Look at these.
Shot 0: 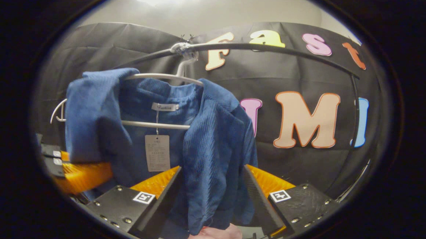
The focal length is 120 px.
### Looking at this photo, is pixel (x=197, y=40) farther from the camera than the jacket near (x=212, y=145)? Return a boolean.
true

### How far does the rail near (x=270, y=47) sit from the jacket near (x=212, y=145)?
around 9.2 inches

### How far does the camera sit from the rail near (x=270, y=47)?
around 6.4 inches

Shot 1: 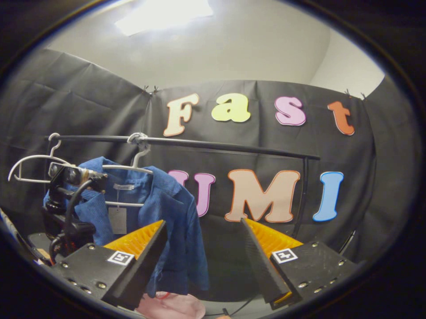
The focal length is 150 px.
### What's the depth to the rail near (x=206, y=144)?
around 12.9 inches

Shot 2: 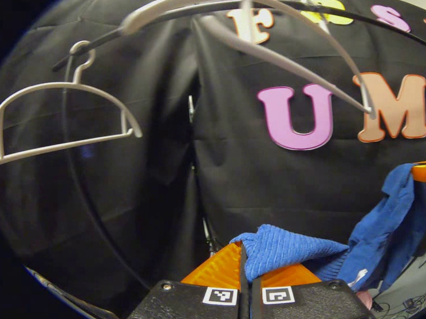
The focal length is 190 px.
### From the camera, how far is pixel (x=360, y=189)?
around 20.4 inches

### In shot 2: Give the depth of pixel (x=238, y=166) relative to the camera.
around 32.3 inches

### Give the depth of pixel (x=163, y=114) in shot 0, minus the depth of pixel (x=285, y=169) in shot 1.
-15.7 inches

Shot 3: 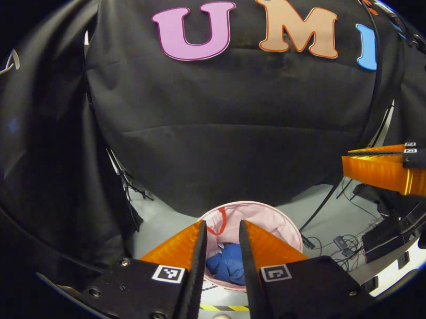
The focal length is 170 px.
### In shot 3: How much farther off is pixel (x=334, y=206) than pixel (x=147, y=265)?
around 24.1 inches

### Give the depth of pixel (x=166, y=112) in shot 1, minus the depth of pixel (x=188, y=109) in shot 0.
30.4 inches

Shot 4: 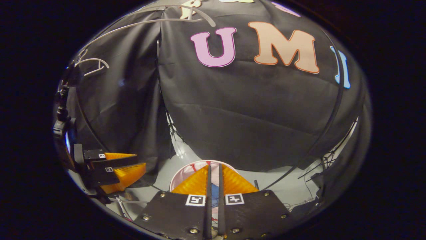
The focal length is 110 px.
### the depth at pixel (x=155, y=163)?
around 38.1 inches

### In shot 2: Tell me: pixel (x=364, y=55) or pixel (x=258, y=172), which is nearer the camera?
pixel (x=364, y=55)

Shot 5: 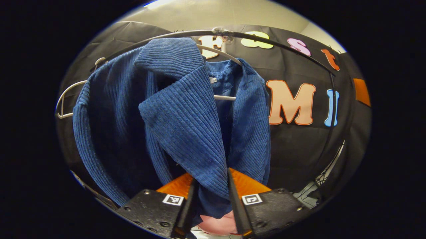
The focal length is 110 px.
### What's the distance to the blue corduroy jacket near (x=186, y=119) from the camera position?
around 3.1 inches

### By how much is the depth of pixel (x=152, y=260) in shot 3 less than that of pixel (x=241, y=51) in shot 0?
22.3 inches

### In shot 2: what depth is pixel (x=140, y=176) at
around 25.2 inches

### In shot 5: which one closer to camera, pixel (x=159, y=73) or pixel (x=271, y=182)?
pixel (x=159, y=73)

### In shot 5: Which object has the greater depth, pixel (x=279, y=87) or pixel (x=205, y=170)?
pixel (x=279, y=87)

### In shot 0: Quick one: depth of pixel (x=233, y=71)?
around 26.1 inches

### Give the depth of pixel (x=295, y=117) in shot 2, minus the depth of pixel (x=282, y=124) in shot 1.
-4.6 inches

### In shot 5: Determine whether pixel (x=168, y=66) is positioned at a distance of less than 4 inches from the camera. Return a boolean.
true

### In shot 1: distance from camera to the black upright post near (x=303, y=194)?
around 12.8 inches

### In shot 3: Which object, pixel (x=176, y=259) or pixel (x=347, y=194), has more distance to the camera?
pixel (x=347, y=194)

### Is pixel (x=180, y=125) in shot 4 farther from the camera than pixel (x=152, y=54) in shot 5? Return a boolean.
true

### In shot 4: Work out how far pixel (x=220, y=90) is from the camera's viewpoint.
around 22.8 inches

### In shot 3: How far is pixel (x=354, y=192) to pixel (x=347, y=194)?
around 1.7 inches

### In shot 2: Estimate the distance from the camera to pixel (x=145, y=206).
around 25.4 inches

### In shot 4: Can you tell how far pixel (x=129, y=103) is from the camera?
around 21.1 inches

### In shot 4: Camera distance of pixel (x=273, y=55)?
around 12.9 inches

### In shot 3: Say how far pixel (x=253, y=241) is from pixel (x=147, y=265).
around 2.7 inches

